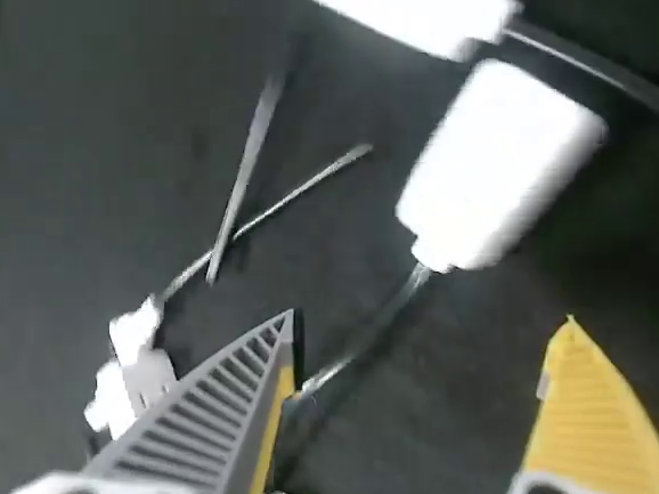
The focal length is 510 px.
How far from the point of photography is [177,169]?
241mm

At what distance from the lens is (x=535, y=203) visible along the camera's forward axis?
0.434ft

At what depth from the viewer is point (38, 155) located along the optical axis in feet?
1.07

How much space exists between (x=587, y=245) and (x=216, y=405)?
0.334 ft

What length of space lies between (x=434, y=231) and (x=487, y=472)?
0.255ft

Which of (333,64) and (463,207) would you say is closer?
(463,207)

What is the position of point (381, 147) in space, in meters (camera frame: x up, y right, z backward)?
(0.033, 0.017, -0.172)

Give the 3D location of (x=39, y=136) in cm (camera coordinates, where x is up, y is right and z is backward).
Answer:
(6.8, -18.0, -32.4)

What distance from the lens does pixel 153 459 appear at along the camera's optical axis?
0.274ft

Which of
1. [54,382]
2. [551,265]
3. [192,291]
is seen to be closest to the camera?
[551,265]

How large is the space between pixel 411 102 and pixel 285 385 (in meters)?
0.10

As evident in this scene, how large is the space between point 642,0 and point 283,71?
4.68 inches

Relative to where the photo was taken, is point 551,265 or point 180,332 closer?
point 551,265

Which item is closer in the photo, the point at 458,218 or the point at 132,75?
the point at 458,218

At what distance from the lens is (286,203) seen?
20.0cm

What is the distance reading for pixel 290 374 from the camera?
116 mm

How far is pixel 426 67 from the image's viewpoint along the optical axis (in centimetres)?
16.1

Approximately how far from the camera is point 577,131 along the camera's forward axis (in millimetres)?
121

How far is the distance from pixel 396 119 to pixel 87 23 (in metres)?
0.21

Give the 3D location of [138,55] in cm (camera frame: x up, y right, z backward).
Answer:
(9.3, -9.3, -25.5)

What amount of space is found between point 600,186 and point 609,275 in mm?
23

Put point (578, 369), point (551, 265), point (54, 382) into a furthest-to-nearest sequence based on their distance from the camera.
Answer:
point (54, 382), point (551, 265), point (578, 369)

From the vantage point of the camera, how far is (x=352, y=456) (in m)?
0.19
